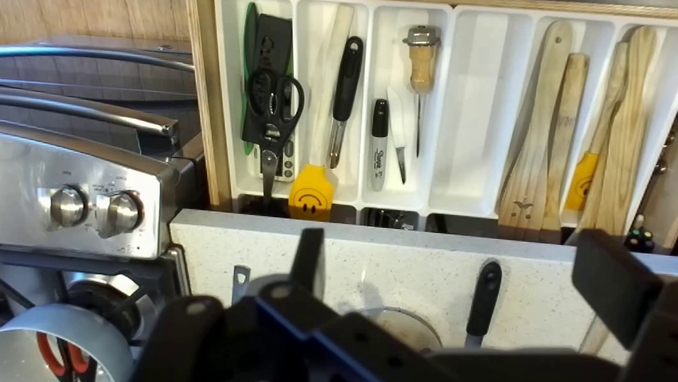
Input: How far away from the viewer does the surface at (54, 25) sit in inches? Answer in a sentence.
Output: The distance between the lens and the surface at (54, 25) is 60.7 inches.
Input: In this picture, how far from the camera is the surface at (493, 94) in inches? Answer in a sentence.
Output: The distance between the lens and the surface at (493, 94) is 24.3 inches.
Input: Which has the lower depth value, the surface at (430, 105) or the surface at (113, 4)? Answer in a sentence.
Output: Of the surface at (430, 105) and the surface at (113, 4), the lower depth value goes to the surface at (430, 105).
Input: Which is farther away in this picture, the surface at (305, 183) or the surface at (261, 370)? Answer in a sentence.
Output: When the surface at (305, 183) and the surface at (261, 370) are compared by camera distance, the farther is the surface at (305, 183).
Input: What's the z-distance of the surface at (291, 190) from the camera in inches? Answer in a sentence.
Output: The camera is separated from the surface at (291, 190) by 26.5 inches.
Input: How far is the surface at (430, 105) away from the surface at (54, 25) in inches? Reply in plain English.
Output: Straight-line distance, the surface at (430, 105) to the surface at (54, 25): 56.9 inches.
